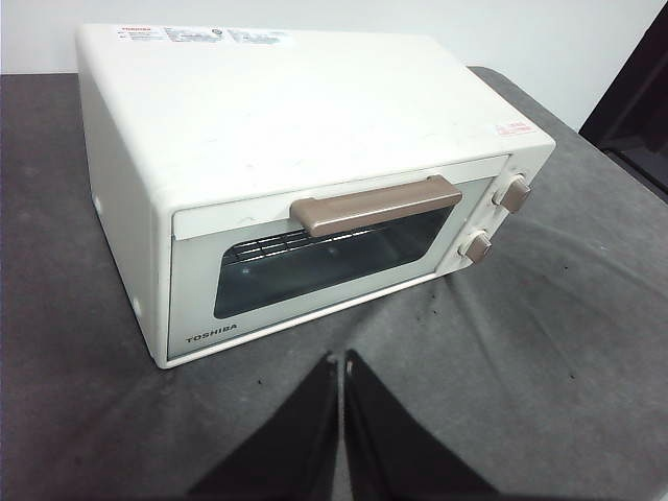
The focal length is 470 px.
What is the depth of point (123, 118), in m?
0.296
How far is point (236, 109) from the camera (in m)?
0.331
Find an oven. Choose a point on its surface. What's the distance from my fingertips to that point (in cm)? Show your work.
Where the fingertips would meet: pixel (345, 364), depth ≈ 12.3 cm
Oven: pixel (314, 177), depth ≈ 30.2 cm
Ahead = object depth - fingertip depth = 30.2 - 12.3 = 17.9 cm
Right of the fingertips ≈ -1.8 cm
Down from the fingertips ≈ -7.6 cm
Straight-line distance = √(ahead² + right² + down²) = √(17.9² + (-1.8)² + (-7.6)²) = 19.5 cm
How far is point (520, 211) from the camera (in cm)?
72.6
